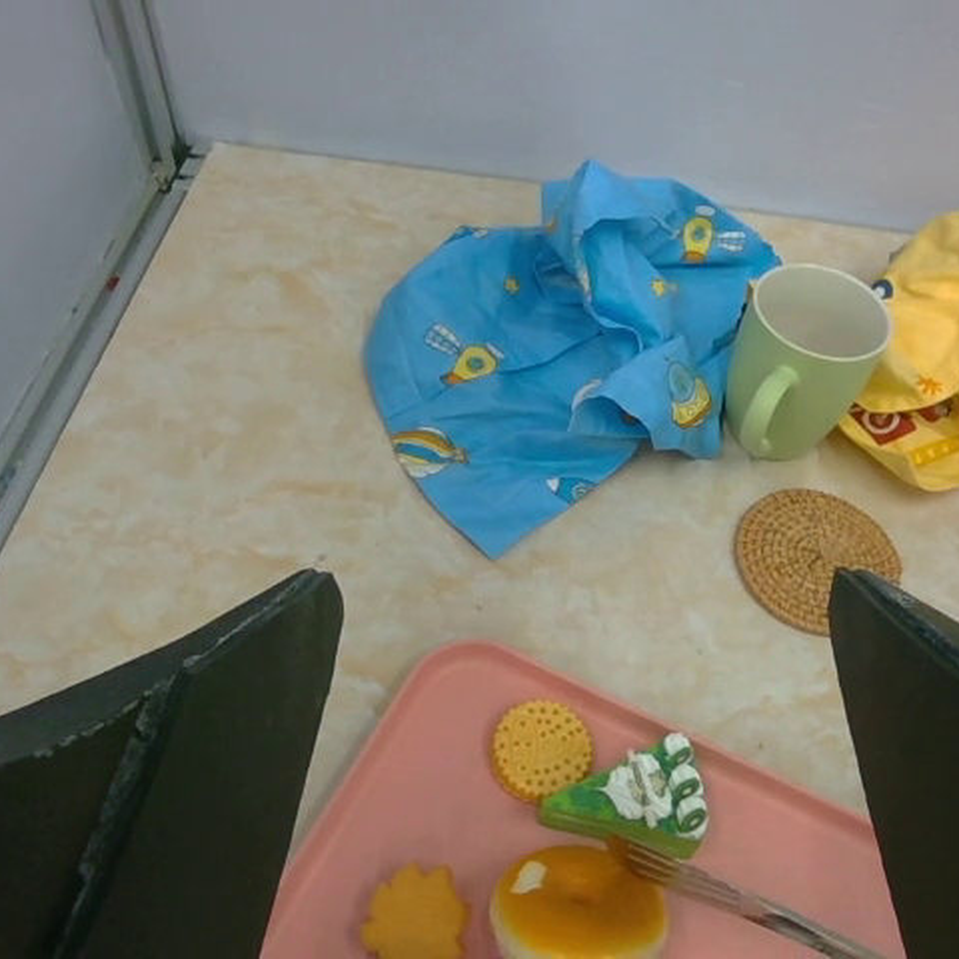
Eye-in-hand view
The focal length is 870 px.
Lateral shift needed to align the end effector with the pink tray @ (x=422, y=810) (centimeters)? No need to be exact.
Close to 7 cm to the left.
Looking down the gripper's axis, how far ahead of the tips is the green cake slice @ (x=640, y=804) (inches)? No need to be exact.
About 2 in along the axis.
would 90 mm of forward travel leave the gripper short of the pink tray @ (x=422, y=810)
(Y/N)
N
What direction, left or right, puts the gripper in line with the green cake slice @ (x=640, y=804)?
Right, judging by the image.
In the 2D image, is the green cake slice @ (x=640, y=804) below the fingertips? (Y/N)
Y.
